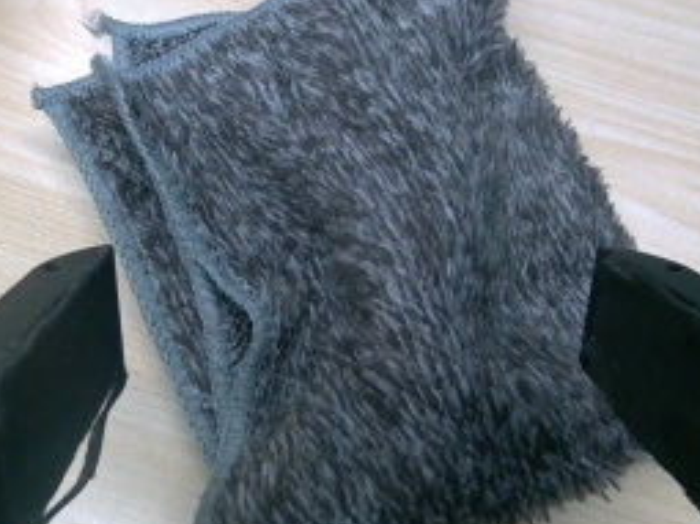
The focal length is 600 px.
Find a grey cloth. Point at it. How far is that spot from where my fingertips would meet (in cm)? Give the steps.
Where the fingertips would meet: pixel (348, 270), depth ≈ 11.2 cm
Grey cloth: pixel (366, 223), depth ≈ 13.0 cm
Ahead = object depth - fingertip depth = 13.0 - 11.2 = 1.8 cm
Right of the fingertips ≈ 0.5 cm
Down from the fingertips ≈ -0.9 cm
Straight-line distance = √(ahead² + right² + down²) = √(1.8² + 0.5² + (-0.9)²) = 2.1 cm
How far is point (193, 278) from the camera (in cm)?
14.4
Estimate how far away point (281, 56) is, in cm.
15.5
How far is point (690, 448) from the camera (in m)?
0.073
